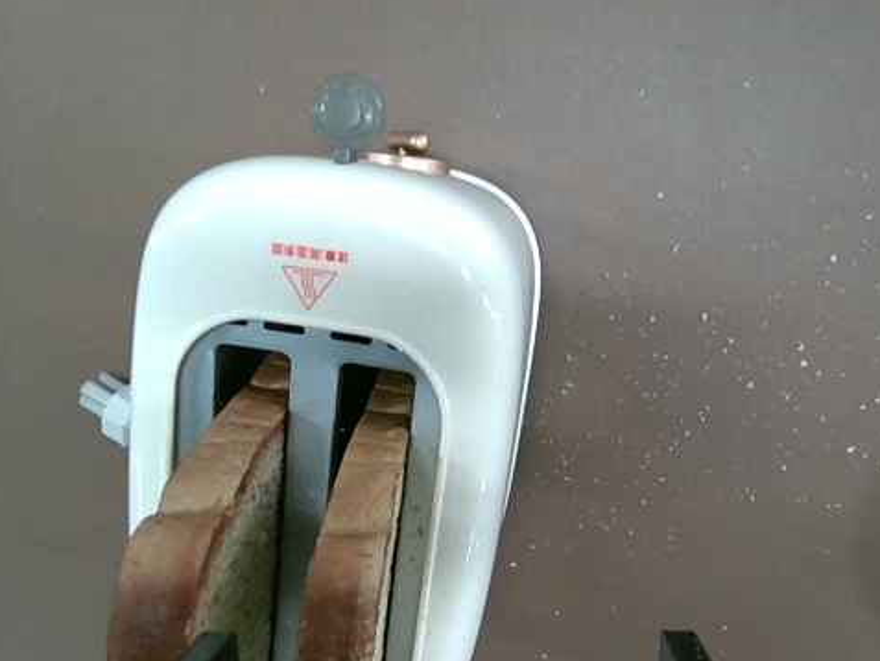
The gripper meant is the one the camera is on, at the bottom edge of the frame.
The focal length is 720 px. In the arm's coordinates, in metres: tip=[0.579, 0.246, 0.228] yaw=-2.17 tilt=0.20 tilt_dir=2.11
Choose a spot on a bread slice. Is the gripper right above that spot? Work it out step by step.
Bread slice: at (349, 580)
Going straight down, the gripper lands at: (485, 502)
Gap right in the picture ~ -0.026 m
Gap up in the picture ~ 0.011 m (measured in the arm's xy plane; from this camera angle, the point appears below the landing spot)
Picture right, in the arm's axes = (cos(yaw), sin(yaw)) = (cos(-2.17), sin(-2.17)) = (-0.564, -0.826)
Picture up, in the arm's axes = (-sin(yaw), cos(yaw)) = (0.826, -0.564)
Move = gap right * picture right + gap up * picture up = -0.026 * (-0.564, -0.826) + 0.011 * (0.826, -0.564) = (0.024, 0.015) m
New position = tip + move = (0.579, 0.246) + (0.024, 0.015) = (0.603, 0.261) m
Distance to move = sqrt(0.024**2 + 0.015**2) = 0.028 m
Lined up (within 0.02 m)? 0.028 >= 0.02, so no
